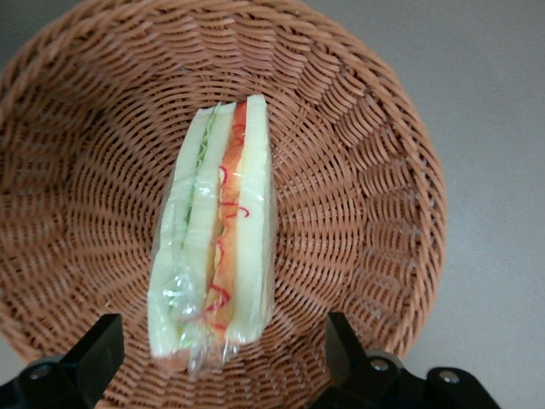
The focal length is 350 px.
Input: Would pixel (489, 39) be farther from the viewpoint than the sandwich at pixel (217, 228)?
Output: Yep.
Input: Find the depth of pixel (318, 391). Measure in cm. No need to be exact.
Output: 24 centimetres.
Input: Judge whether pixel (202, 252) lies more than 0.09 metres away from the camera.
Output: Yep.
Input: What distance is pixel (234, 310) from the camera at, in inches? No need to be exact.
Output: The depth is 6 inches.
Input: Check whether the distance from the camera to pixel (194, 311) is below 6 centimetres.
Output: Nope.
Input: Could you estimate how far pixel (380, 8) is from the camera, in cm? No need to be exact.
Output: It's roughly 24 centimetres from the lens.
